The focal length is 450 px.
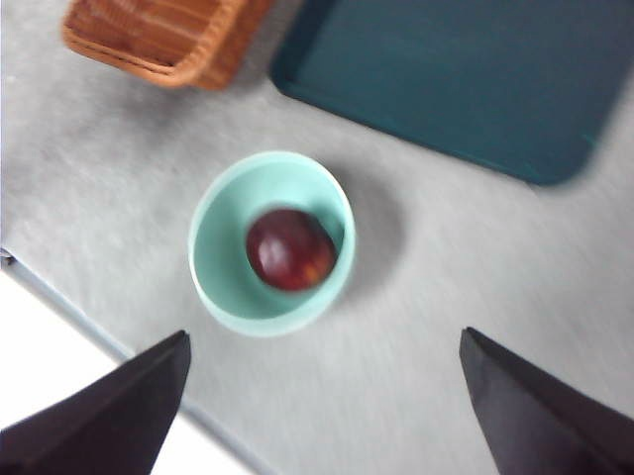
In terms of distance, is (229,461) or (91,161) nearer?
(229,461)

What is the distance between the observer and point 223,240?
345mm

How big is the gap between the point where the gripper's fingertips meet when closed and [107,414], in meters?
0.057

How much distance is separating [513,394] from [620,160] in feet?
0.857

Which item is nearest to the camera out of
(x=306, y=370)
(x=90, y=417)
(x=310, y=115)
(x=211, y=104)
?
(x=90, y=417)

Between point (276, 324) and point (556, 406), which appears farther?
point (276, 324)

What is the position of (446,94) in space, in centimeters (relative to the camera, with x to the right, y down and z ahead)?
(9.2, -10.7, 33.9)

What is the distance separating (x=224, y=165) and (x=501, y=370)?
13.30 inches

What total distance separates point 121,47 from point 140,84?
4.0 centimetres

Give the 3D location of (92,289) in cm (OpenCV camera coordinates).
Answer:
(-21.0, 4.8, 40.6)

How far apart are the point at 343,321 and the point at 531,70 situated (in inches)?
8.86

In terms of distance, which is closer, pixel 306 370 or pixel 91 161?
pixel 306 370

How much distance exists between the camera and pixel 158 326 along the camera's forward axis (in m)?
0.373

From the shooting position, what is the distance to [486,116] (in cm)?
32.3

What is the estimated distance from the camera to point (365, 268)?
1.074ft

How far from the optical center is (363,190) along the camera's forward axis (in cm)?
34.5

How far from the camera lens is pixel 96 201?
435 mm

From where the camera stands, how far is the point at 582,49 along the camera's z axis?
0.314 meters

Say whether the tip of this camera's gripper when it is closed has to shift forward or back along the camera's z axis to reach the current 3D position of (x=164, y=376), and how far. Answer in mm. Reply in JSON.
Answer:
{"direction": "back", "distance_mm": 18}

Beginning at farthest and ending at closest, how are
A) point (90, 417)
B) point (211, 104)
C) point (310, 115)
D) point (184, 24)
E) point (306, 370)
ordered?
1. point (184, 24)
2. point (211, 104)
3. point (310, 115)
4. point (306, 370)
5. point (90, 417)

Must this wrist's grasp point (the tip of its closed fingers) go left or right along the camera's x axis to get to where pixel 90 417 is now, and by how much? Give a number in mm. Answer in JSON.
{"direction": "left", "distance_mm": 42}

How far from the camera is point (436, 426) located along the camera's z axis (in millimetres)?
283

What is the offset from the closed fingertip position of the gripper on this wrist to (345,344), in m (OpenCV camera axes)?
(0.013, 0.048, 0.194)

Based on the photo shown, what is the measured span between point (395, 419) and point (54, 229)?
370 millimetres

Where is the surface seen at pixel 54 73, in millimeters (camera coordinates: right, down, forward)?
(-308, -186, 512)

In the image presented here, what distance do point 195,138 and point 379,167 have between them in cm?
18.1

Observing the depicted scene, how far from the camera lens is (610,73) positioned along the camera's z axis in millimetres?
302
